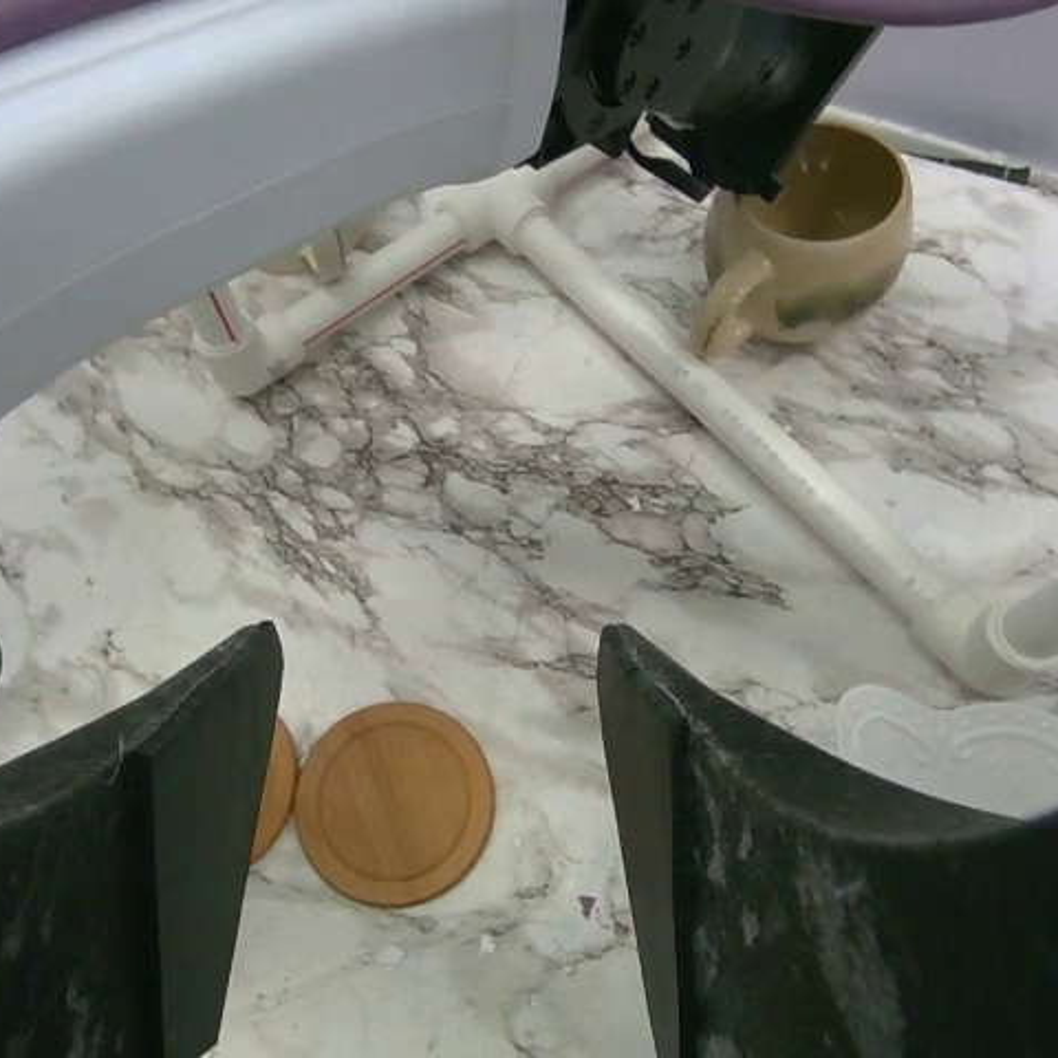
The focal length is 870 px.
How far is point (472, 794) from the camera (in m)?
0.389
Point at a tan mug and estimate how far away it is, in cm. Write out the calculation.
Position in the image: (801, 263)
Opposite edges: (706, 239), (909, 239)
Apparent size = 909 - 706 = 203 px
True size ≈ 9.8 cm
Distance from the camera = focal length * true size / apparent size = 870 * 9.8 / 203 = 42.0 cm
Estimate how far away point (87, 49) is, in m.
0.157
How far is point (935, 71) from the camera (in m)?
0.527
